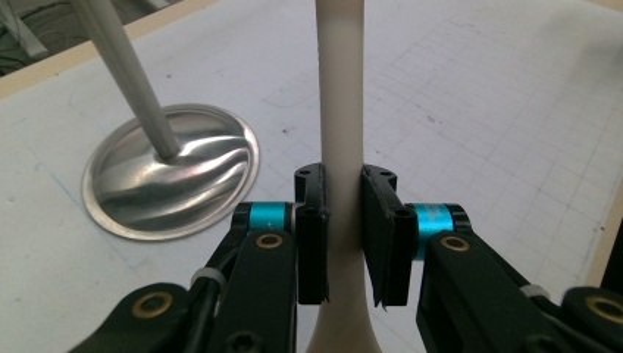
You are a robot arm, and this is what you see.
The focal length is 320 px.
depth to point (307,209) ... 0.079 meters
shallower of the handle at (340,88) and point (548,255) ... The handle at (340,88)
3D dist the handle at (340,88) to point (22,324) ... 0.253 meters
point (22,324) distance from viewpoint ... 0.204 meters
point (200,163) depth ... 0.269 meters
